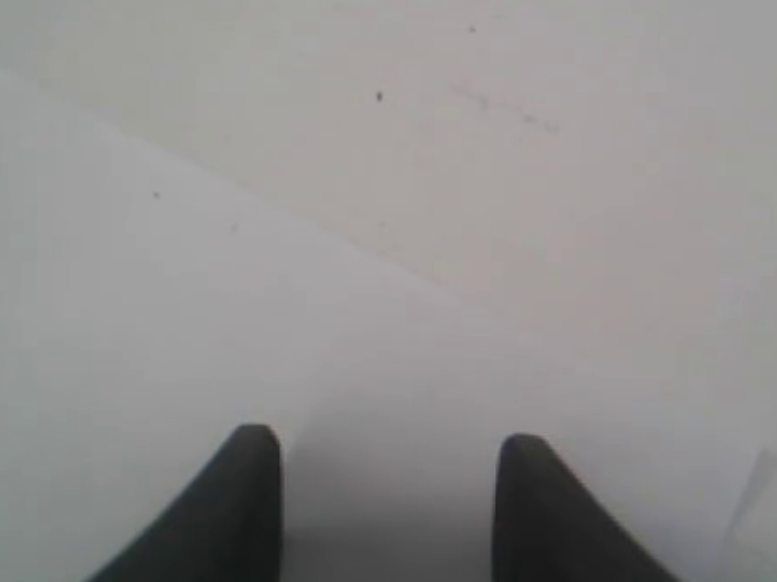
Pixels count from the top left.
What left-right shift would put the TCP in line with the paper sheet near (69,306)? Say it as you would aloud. left: two inches
